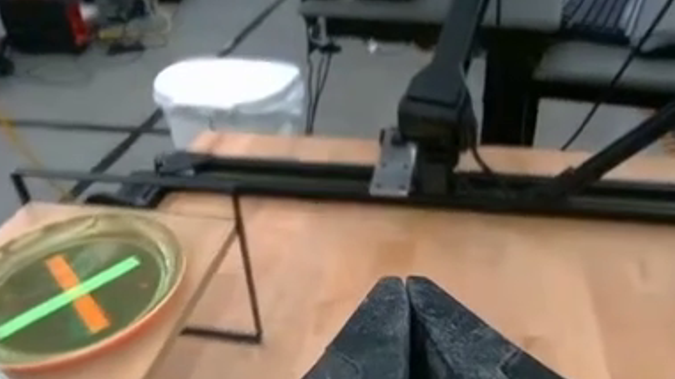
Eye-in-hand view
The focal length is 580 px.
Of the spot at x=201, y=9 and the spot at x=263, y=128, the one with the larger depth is the spot at x=201, y=9.
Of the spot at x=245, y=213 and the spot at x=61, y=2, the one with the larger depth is the spot at x=61, y=2.
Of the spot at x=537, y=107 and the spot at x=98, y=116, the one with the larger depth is the spot at x=98, y=116.
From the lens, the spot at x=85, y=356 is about 0.35 m away.
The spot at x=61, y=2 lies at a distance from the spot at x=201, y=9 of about 1.18 m.
